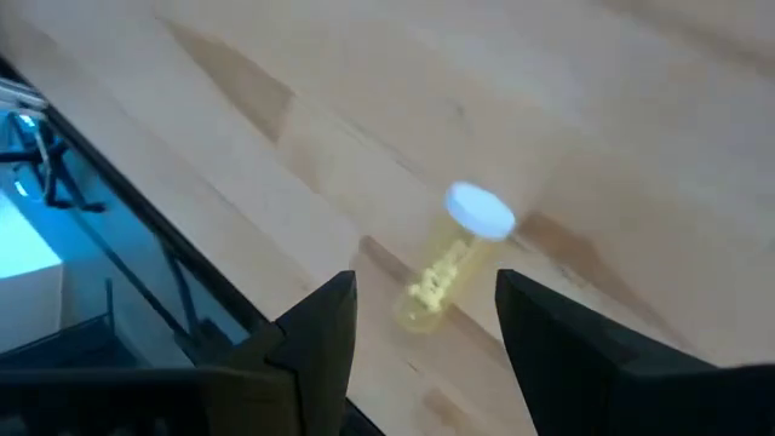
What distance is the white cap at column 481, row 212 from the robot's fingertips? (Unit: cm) 5.3 cm away.
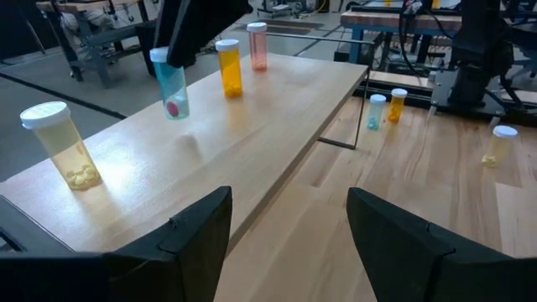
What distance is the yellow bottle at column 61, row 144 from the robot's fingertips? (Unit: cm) 17.2 cm away.
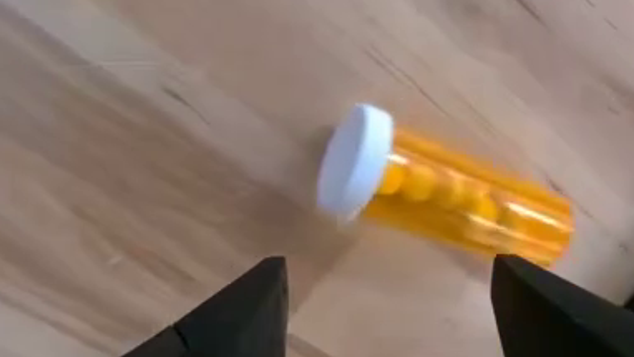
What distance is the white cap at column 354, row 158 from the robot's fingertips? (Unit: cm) 2.7 cm away.
